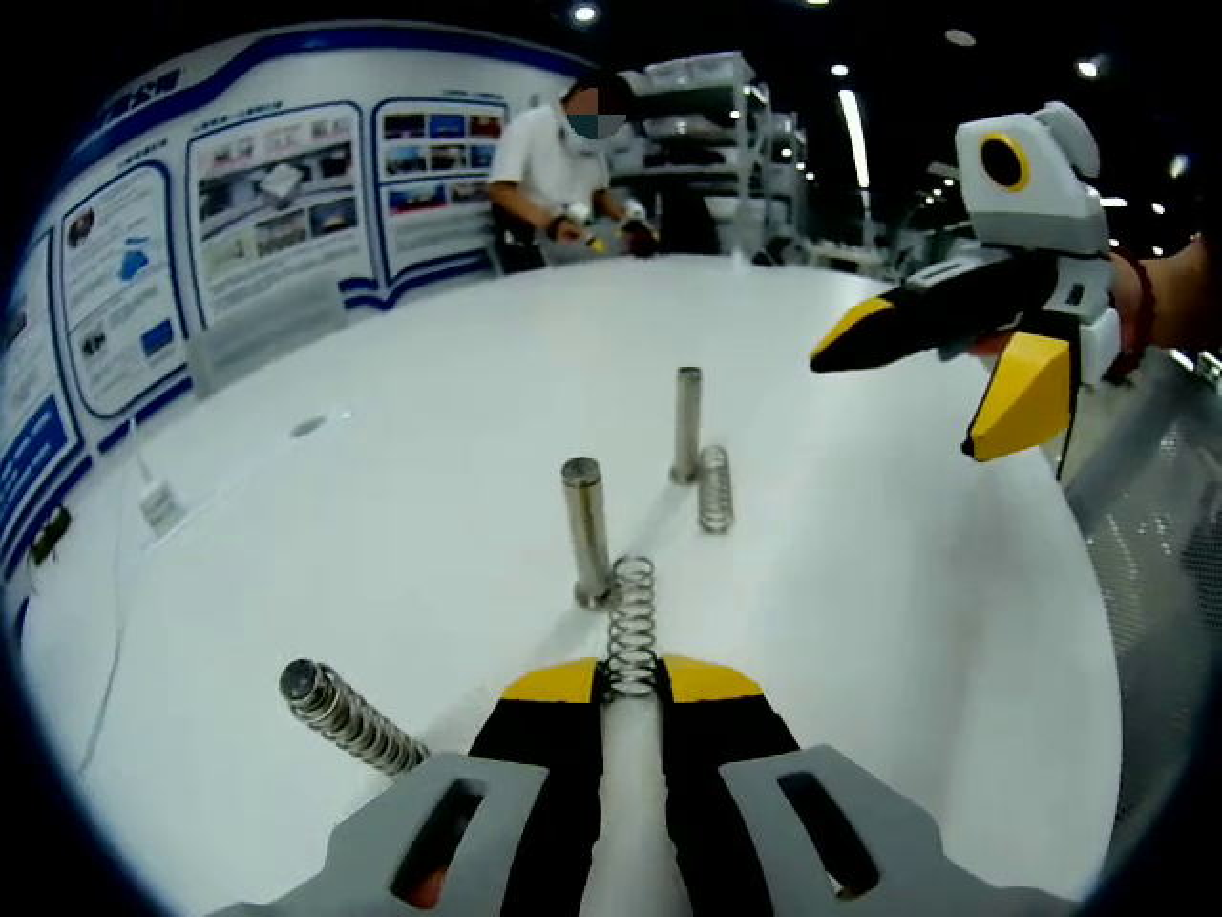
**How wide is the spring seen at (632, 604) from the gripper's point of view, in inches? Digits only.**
0.7

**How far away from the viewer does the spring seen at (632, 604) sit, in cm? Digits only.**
14.2

